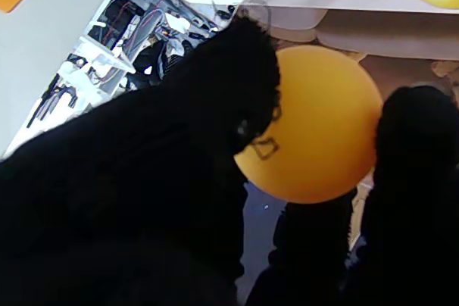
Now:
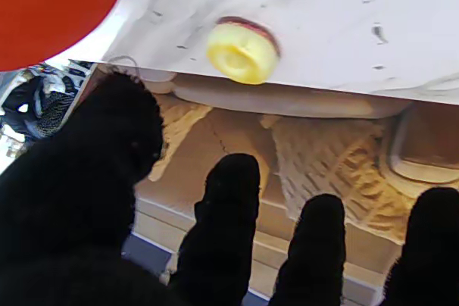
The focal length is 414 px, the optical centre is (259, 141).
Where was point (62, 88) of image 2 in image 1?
[182, 52]
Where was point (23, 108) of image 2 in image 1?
[148, 71]
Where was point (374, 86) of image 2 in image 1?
out of view
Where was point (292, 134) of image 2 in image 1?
out of view
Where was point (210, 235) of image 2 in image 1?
moved
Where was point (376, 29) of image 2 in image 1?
out of view
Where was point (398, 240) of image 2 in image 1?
out of view
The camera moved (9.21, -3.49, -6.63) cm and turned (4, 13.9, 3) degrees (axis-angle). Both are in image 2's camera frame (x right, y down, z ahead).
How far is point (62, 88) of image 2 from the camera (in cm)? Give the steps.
Same point in image 1: (182, 52)
Lens distortion: small
Corrected for the turn = (182, 52) rotated by (-4, -13.9, -3) degrees = (68, 83)
Shift in x = 68 − 62 = 6 px, too small to triangulate
Depth by eye ≈ 352.3 cm
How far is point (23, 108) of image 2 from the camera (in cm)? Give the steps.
Same point in image 1: (148, 71)
Lens distortion: small
Corrected for the turn = (148, 71) rotated by (-4, -13.9, -3) degrees = (29, 104)
Shift in x = 29 − 23 = 6 px, too small to triangulate
Depth by eye ≈ 361.8 cm
